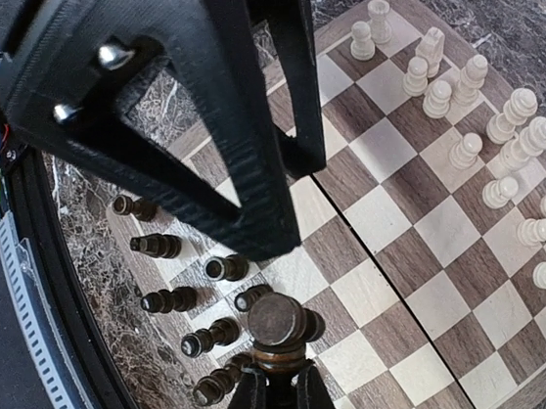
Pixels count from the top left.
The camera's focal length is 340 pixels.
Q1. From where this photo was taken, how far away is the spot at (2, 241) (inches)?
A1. 12.6 in

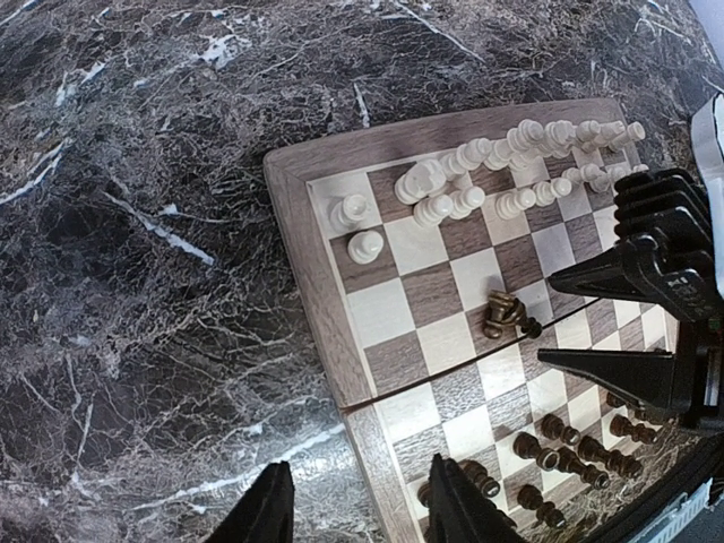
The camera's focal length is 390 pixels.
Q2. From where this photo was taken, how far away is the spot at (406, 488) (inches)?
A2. 8.0 in

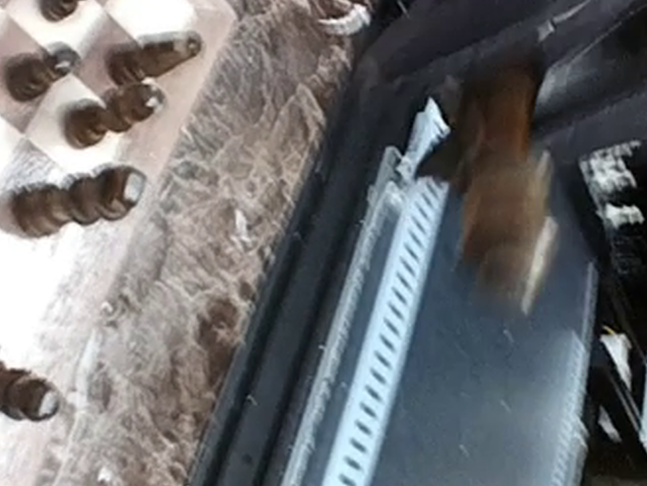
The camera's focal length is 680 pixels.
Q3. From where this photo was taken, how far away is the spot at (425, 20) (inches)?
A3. 4.1 in

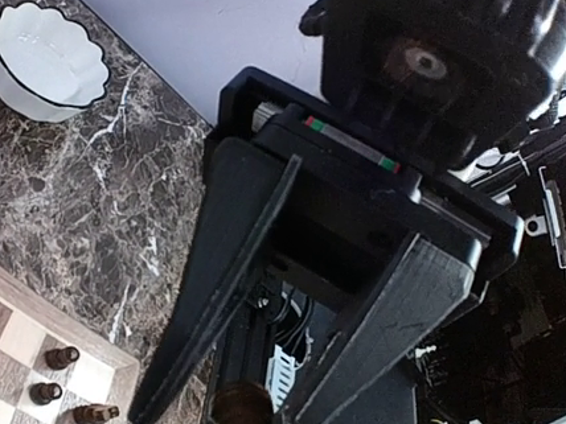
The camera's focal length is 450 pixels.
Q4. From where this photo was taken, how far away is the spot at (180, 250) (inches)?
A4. 18.9 in

